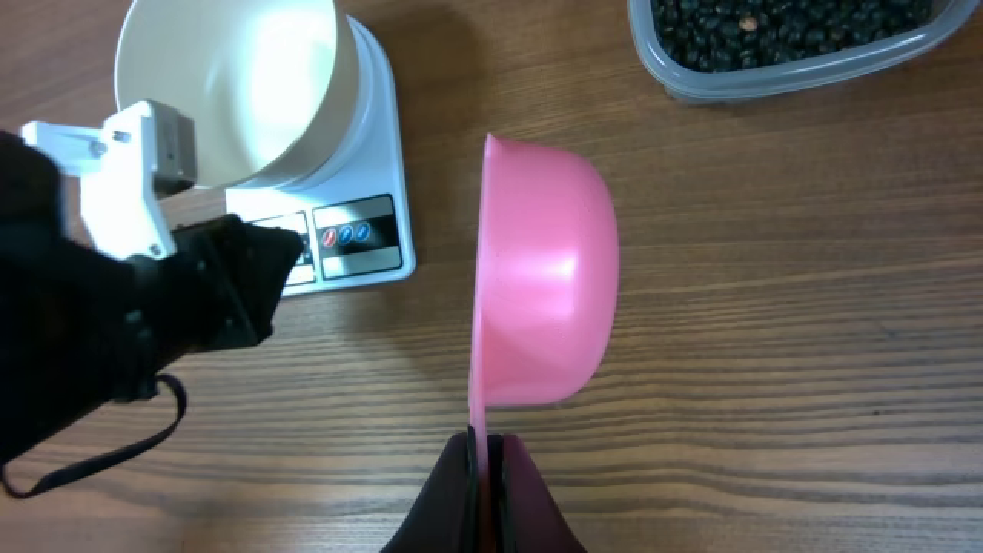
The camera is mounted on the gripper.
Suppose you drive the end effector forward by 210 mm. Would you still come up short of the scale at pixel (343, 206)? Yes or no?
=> Yes.
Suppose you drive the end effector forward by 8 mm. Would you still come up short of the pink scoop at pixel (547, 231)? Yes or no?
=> Yes.
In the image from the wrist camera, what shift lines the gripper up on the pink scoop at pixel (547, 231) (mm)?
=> 12 mm to the right; 39 mm up.
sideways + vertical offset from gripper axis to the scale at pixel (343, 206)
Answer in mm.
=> 109 mm to the left; 36 mm down.
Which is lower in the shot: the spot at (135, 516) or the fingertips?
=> The spot at (135, 516).
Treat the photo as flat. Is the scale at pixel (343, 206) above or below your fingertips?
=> Above.
